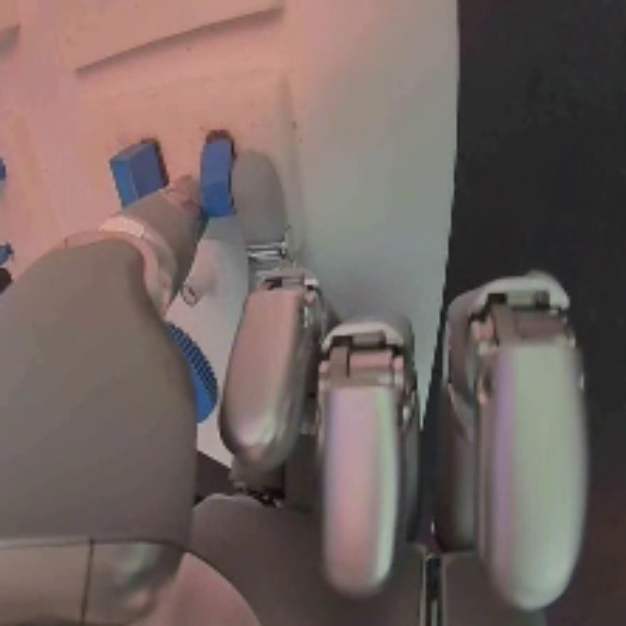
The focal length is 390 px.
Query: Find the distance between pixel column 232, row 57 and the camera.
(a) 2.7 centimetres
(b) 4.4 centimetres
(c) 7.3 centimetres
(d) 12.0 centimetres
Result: (d) 12.0 centimetres
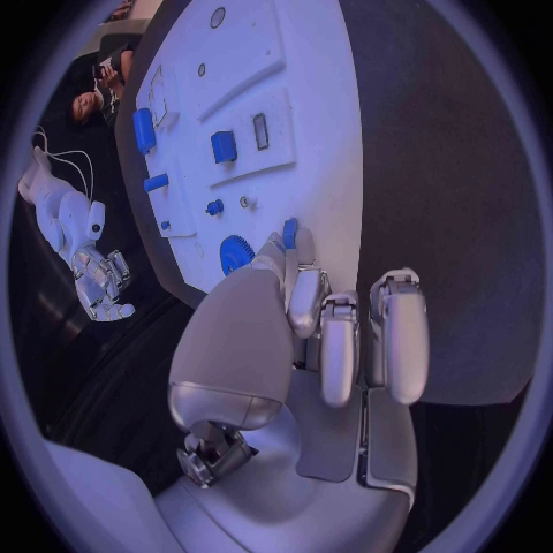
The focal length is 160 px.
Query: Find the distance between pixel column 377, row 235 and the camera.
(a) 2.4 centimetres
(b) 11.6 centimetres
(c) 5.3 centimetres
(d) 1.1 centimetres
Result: (b) 11.6 centimetres
